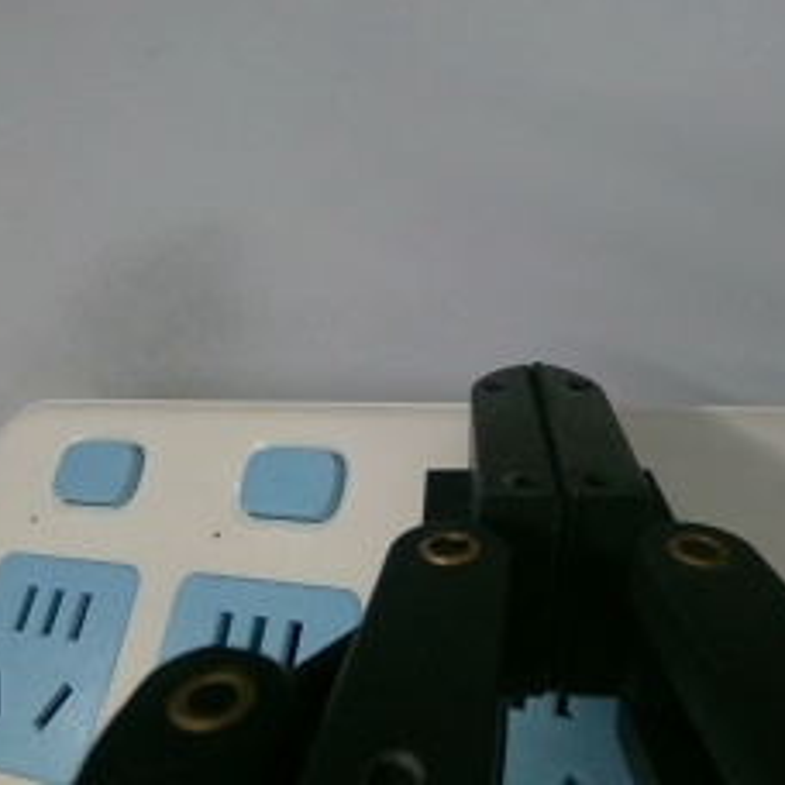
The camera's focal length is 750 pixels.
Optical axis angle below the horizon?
57 degrees

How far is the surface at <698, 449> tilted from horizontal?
7 degrees

